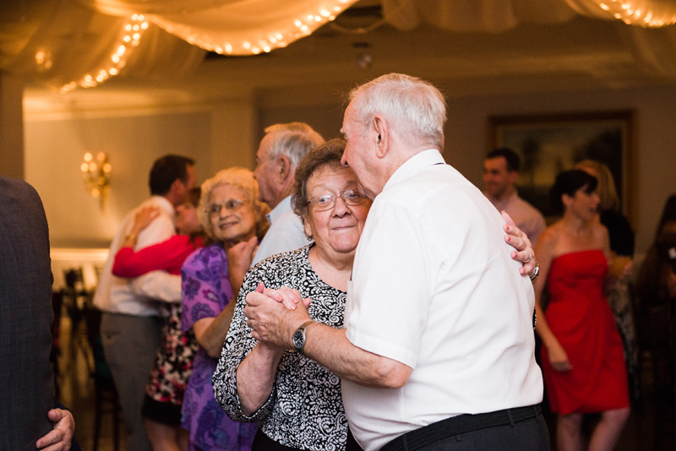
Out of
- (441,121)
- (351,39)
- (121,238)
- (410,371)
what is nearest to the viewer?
(410,371)

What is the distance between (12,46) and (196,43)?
1.32 meters

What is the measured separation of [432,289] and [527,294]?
35 centimetres

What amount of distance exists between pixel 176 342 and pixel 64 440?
1.89 meters

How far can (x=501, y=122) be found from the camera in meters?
8.45

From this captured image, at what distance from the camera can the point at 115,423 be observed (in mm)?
4395

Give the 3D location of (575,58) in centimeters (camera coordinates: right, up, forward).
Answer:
(295, 207, 791)

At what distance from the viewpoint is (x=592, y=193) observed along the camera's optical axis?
13.3 ft

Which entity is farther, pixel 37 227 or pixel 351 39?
pixel 351 39

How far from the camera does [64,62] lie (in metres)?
4.07

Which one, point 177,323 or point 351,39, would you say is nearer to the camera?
point 177,323

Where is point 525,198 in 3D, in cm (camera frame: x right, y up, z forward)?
(244, 36, 830)

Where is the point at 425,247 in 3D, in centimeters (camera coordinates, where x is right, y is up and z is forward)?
(19, -5, 136)

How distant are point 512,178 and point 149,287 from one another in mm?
3272

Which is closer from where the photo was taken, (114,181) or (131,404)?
(131,404)

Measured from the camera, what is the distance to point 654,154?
7.85 metres

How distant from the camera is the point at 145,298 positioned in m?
3.90

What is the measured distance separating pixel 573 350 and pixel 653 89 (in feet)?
17.4

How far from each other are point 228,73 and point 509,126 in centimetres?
395

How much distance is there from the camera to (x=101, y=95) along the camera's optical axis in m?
10.2

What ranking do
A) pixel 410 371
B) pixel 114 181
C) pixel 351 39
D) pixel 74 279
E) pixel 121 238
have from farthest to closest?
pixel 114 181
pixel 74 279
pixel 351 39
pixel 121 238
pixel 410 371

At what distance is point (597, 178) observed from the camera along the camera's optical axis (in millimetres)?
4539

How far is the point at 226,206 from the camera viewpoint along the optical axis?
2.98 meters
